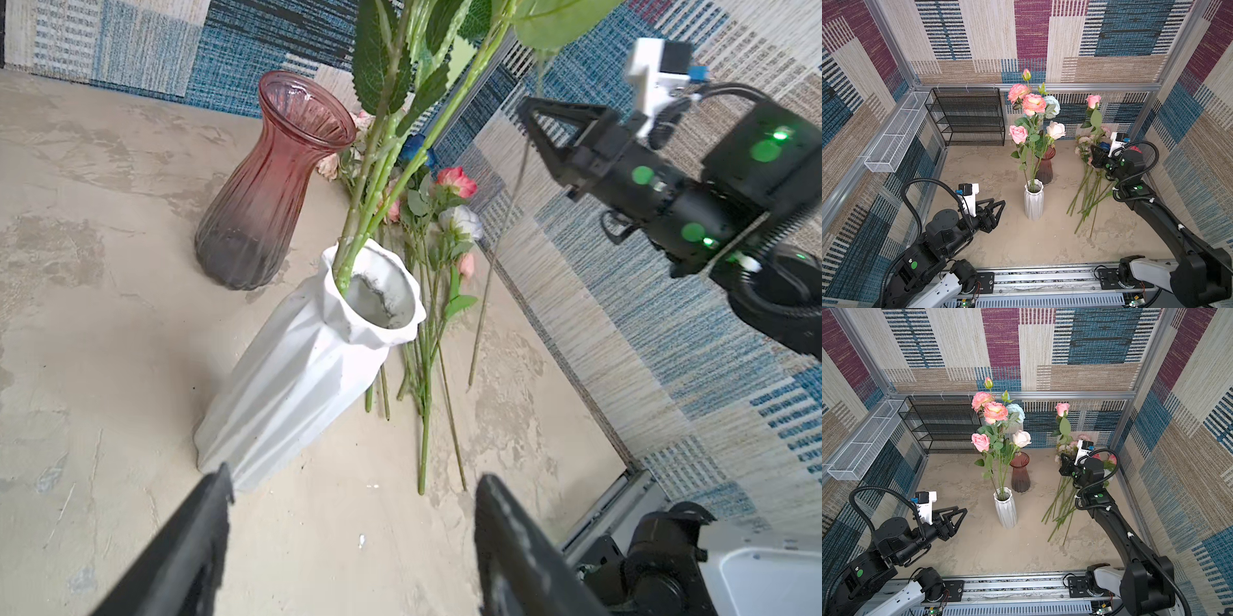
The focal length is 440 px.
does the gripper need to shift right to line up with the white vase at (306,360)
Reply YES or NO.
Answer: NO
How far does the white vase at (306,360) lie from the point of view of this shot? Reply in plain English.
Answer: I'd estimate 25.7 centimetres.
